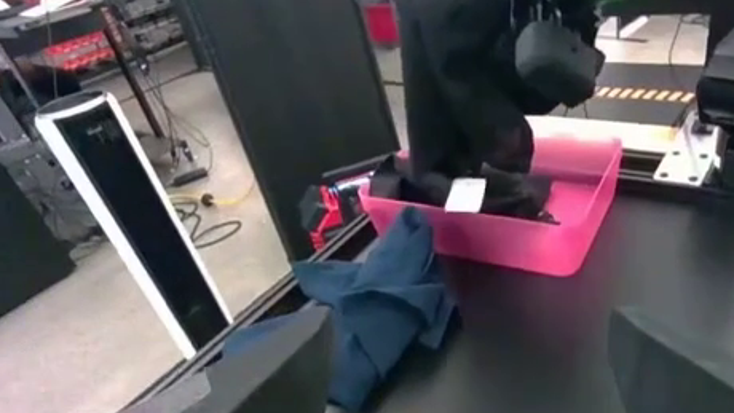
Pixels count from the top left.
If I'm looking through this camera, how far away is the point at (x=723, y=93)? Use a full sentence.
=> The z-distance from the camera to the point at (x=723, y=93) is 0.46 meters.
Compute the depth of the point at (x=696, y=251) in camera coordinates. Use a full sentence.
=> The camera is separated from the point at (x=696, y=251) by 0.47 meters.
Has the point at (x=125, y=128) got more than 1.7 meters of space between it and the camera? (Y/N)
=> N.
is the point at (x=321, y=125) further away than 1 meter from cam
(Y/N)
=> Y.
Measure how much further back the point at (x=334, y=203) is relative to the point at (x=267, y=322). Use a full sentence.
=> Compared with the point at (x=267, y=322), the point at (x=334, y=203) is farther from the lens by 1.23 meters.
What distance separates the point at (x=355, y=62) from the camera? Use a full sentence.
=> The z-distance from the camera to the point at (x=355, y=62) is 1.88 meters.
